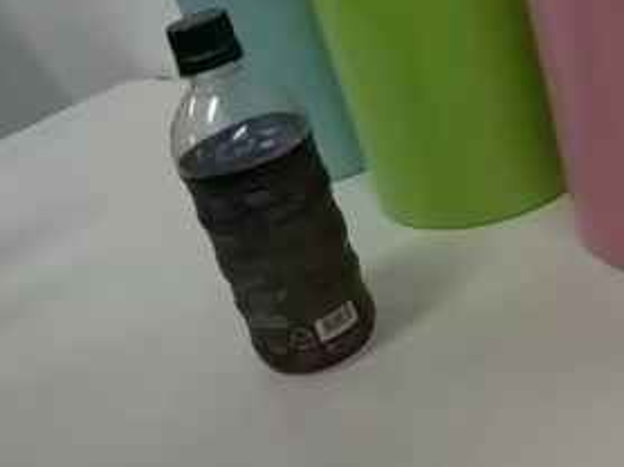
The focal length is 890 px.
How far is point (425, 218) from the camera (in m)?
0.560
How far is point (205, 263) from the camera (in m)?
0.610
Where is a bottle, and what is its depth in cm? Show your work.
Pixel: (254, 171)
Edge pixels: (188, 16), (334, 361)
Size in the image = √((334 - 188)² + (361 - 16)²) = 375 px
Physical size ≈ 18.2 cm
Distance from the camera = focal length × physical size / size in the image = 890 × 18.2 / 375 = 43.2 cm
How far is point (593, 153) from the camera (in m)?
0.439
